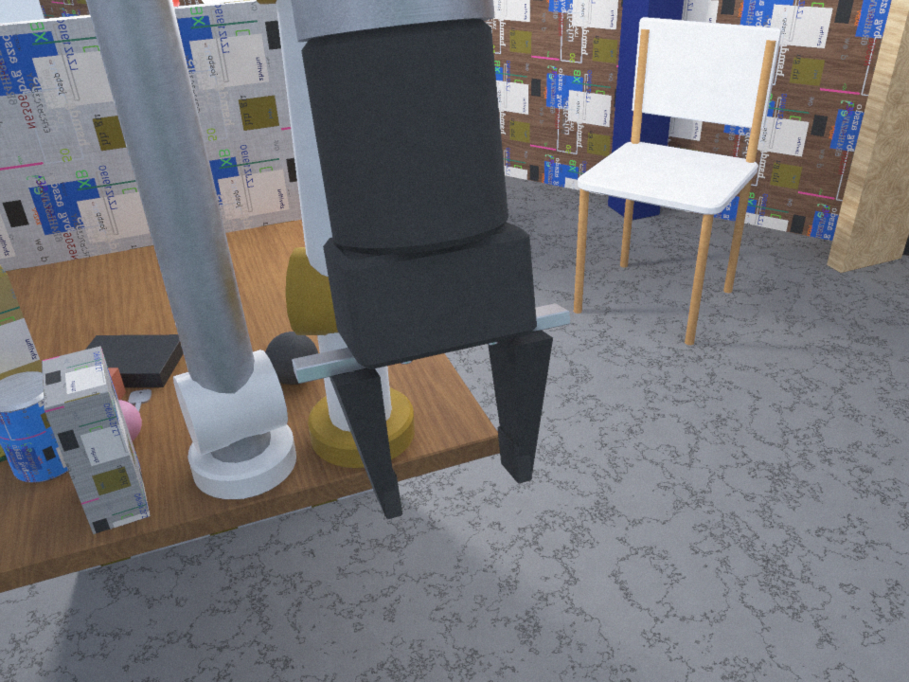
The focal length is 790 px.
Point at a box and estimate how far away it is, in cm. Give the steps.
Position in the image: (94, 439)
Opposite edges: (65, 356), (120, 525)
Apparent span = sqrt((120 - 65)**2 + (525 - 356)**2) = 178 px
Actual span ~ 18.8 cm
Depth = focal length * actual span / apparent span = 790 * 18.8 / 178 = 83.4 cm
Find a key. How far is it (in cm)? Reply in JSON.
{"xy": [139, 398], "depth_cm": 103.5}
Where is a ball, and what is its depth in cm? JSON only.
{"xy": [287, 351], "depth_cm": 101.0}
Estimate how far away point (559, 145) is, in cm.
345.6
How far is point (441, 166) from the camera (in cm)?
25.9
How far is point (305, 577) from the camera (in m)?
1.710
